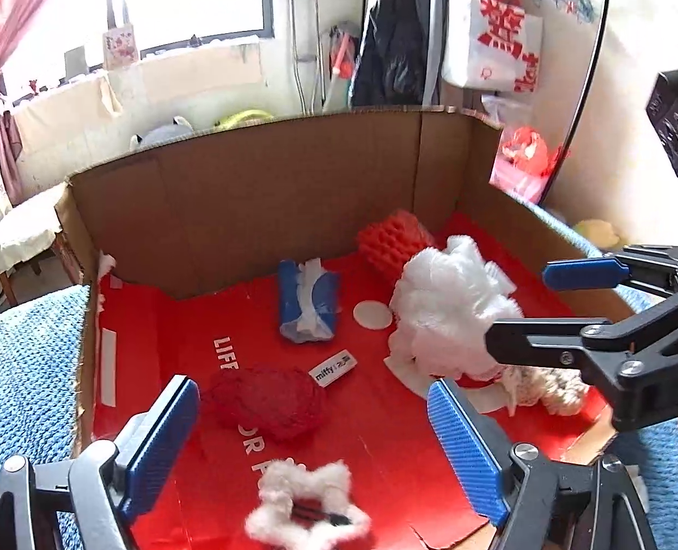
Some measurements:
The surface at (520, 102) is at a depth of 91.2 cm.
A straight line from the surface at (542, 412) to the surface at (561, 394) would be 2.1 cm long.
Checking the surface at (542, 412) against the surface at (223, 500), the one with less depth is the surface at (223, 500).
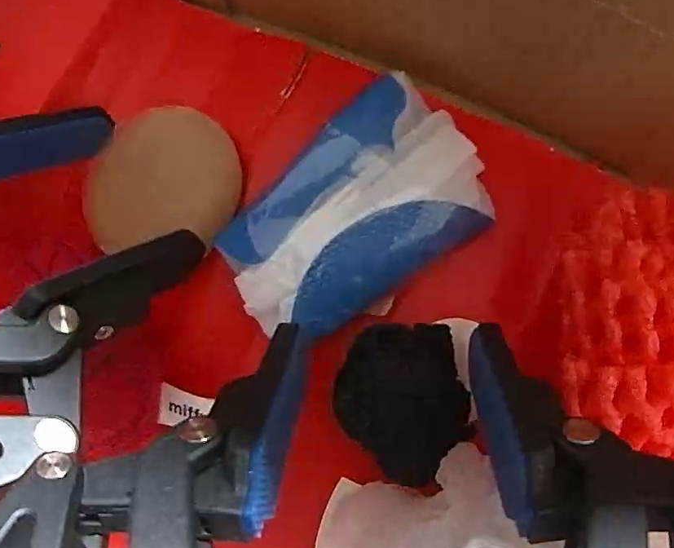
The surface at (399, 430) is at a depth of 11.8 cm.
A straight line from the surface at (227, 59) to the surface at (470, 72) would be 8.6 cm long.
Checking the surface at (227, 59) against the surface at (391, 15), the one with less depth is the surface at (391, 15).
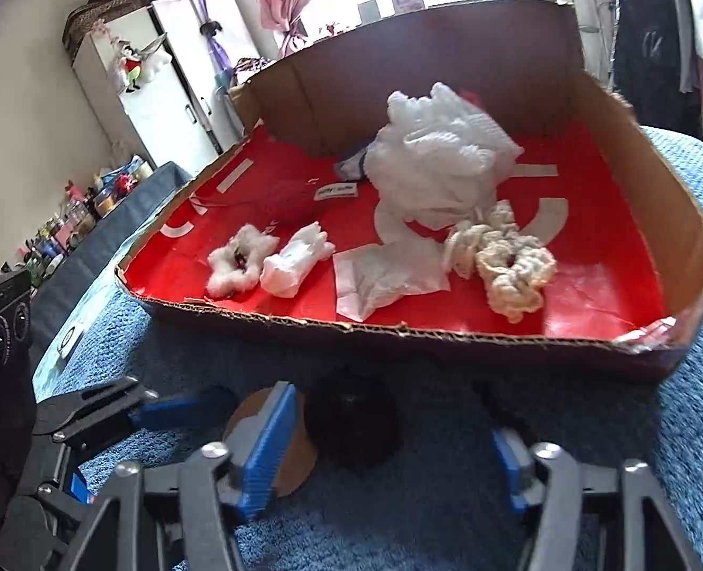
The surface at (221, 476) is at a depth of 6.9 cm.
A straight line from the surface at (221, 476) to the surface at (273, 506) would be 6.3 cm long.
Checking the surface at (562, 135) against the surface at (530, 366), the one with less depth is the surface at (530, 366).
